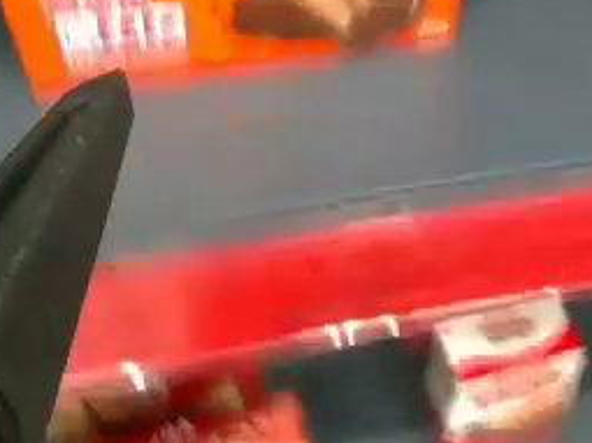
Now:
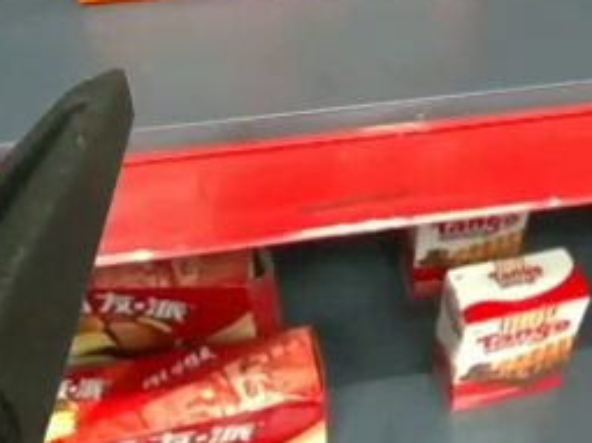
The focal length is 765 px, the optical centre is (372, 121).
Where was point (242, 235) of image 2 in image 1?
[220, 342]
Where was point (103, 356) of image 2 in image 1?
[77, 430]
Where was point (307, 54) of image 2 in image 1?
[281, 139]
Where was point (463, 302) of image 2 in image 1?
[453, 356]
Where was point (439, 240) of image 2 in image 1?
hidden
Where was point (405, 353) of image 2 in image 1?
[394, 409]
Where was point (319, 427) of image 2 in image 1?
out of view
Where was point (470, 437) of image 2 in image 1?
out of view
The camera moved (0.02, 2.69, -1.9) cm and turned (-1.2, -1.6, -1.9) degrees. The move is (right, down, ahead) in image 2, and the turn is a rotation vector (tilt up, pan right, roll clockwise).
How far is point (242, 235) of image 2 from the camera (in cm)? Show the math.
Match in image 1: (220, 342)
Lens distortion: small
With the camera's turn undone = (220, 342) rotated by (1.2, 1.6, 1.9) degrees = (236, 319)
Disparity in y = 319 - 235 = 84 px
Pixels from centre = 319 - 121 = 198 px
Depth = (focal length * move down - pixels from centre * move ahead) / disparity = (765 * 2.69 - 198 * (-1.9)) / 84 = (2057.85 - (-376.2)) / 84 = 2434.05 / 84 = 29.0 cm
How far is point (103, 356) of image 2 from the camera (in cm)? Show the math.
Match in image 1: (77, 430)
Lens distortion: small
With the camera's turn undone = (77, 430) rotated by (1.2, 1.6, 1.9) degrees = (94, 399)
Disparity in y = 399 - 356 = 43 px
Pixels from centre = 399 - 121 = 278 px
Depth = (focal length * move down - pixels from centre * move ahead) / disparity = (765 * 2.69 - 278 * (-1.9)) / 43 = (2057.85 - (-528.2)) / 43 = 2586.05 / 43 = 60.1 cm
